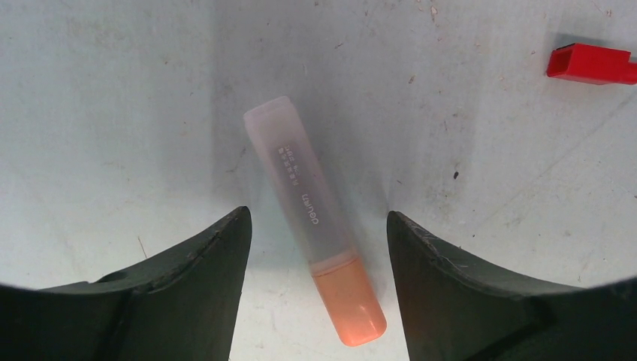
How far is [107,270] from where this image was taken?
0.539ft

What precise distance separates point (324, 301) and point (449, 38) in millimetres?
131

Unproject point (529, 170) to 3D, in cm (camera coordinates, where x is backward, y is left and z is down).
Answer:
(-15.1, -9.9, -0.5)

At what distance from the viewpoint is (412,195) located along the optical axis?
0.505 ft

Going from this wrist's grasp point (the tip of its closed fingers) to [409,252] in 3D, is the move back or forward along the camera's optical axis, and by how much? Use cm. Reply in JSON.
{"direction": "back", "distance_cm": 3.9}

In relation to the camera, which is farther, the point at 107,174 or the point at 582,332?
the point at 107,174

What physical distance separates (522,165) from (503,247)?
4.0 cm

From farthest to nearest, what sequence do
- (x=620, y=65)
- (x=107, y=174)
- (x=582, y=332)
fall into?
(x=107, y=174), (x=620, y=65), (x=582, y=332)

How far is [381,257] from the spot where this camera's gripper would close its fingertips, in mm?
39

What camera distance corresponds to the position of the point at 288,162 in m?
0.139

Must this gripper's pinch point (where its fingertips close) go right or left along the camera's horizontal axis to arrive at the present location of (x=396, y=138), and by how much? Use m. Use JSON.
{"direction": "right", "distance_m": 0.037}

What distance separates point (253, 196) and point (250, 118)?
38 millimetres

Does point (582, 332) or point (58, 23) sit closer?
point (582, 332)

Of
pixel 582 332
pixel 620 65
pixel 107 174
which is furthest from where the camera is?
pixel 107 174

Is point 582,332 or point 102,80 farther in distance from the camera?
point 102,80

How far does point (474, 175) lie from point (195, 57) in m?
0.139

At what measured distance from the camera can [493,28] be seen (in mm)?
140

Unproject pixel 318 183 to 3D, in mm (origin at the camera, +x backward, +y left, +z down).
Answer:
(-141, 1, 1)

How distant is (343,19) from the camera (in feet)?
0.461

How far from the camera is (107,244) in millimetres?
162

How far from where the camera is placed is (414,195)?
0.154m

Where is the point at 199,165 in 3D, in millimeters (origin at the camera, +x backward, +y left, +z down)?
(-153, 57, -8)

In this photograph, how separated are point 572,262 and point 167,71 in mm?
215

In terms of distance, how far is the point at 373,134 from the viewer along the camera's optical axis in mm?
149

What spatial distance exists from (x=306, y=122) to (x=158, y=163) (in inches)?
2.88

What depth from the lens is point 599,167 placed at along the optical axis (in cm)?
15.0

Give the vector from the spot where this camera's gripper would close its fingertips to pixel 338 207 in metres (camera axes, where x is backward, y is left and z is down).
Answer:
(-0.004, -0.010, -0.005)
